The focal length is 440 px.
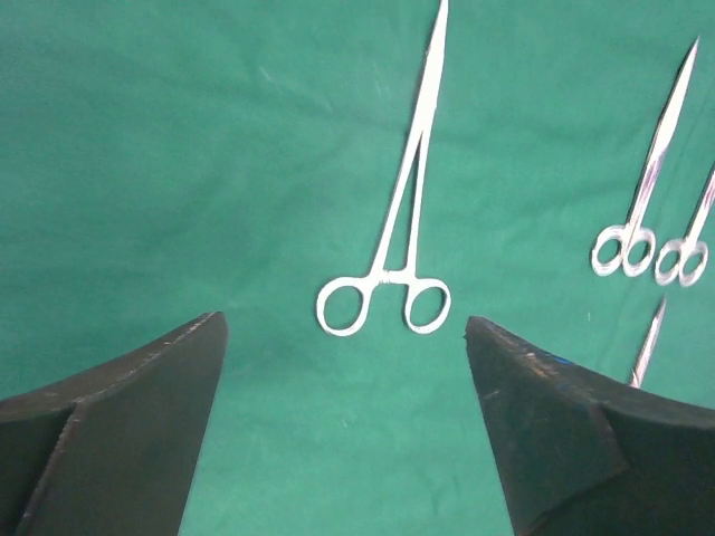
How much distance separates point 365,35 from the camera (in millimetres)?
182

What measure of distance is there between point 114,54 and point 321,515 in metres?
0.264

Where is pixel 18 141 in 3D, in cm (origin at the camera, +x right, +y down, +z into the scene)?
(-11.9, -4.7, 15.5)

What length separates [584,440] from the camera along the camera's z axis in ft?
0.244

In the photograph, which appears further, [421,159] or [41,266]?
[421,159]

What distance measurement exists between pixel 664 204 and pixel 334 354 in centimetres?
23.3

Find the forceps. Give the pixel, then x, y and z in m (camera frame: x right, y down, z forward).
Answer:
(421, 116), at (0.034, -0.072, 0.203)

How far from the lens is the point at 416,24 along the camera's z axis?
0.188m

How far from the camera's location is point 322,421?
0.245 m

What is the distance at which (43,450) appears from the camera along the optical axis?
2.40 inches

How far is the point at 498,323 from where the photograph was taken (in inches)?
10.44

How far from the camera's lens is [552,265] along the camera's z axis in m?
0.264

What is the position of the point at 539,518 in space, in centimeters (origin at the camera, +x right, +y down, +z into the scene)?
(4.1, 5.3, 9.3)

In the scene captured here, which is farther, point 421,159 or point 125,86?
point 421,159

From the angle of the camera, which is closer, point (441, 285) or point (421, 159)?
point (421, 159)

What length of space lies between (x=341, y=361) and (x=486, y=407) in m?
0.117

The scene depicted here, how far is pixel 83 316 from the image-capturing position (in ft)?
0.601

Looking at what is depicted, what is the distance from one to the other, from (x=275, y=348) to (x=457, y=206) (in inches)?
4.66
